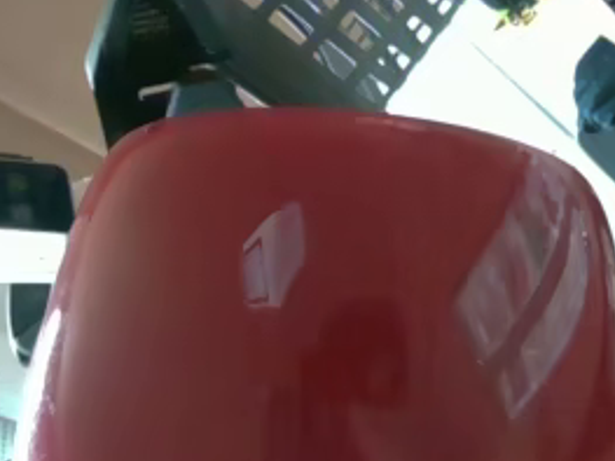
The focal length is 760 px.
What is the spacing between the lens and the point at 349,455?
64mm

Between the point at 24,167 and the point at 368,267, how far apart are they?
275 millimetres

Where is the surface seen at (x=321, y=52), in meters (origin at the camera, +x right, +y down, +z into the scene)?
(0.009, -0.109, 0.462)

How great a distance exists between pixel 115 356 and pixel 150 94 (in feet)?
0.969

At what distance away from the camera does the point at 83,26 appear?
909mm

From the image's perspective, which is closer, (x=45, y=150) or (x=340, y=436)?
(x=340, y=436)

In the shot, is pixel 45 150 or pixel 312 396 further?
pixel 45 150

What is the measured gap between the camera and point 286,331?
6.6 centimetres

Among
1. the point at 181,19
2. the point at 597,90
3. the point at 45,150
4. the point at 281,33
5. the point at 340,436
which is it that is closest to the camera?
the point at 340,436

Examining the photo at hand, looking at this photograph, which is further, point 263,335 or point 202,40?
point 202,40

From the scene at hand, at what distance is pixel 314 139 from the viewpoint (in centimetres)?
7.2

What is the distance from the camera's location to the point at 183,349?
0.067m

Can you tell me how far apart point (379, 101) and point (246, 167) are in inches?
17.06

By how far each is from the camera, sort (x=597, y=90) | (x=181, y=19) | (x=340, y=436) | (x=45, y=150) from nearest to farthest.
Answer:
(x=340, y=436) → (x=181, y=19) → (x=45, y=150) → (x=597, y=90)

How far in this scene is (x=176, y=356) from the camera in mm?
67

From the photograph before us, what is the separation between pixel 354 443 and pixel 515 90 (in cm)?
274.6

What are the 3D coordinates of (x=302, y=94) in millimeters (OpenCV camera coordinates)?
(-3, -84, 469)

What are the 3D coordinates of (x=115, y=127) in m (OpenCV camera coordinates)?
(-0.088, -0.048, 0.348)

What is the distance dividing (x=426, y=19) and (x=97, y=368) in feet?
1.443

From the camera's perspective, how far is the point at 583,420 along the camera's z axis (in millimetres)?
70

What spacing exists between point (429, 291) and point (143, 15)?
0.946 ft

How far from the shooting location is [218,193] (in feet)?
0.233

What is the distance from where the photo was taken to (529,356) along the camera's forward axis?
2.73 inches
